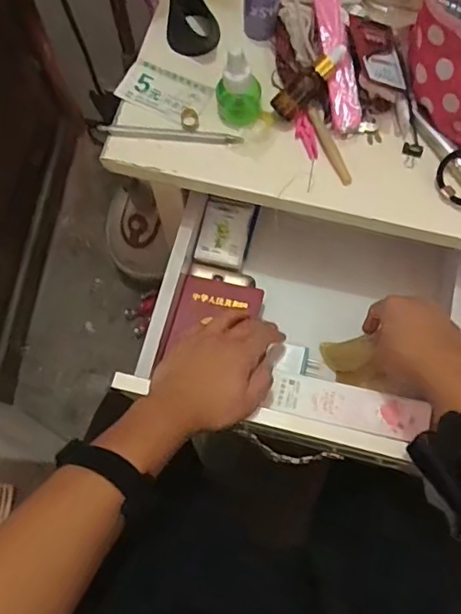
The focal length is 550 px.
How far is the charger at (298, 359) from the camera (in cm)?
60.5
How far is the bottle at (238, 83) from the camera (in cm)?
51.5
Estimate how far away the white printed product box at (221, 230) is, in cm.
63.6
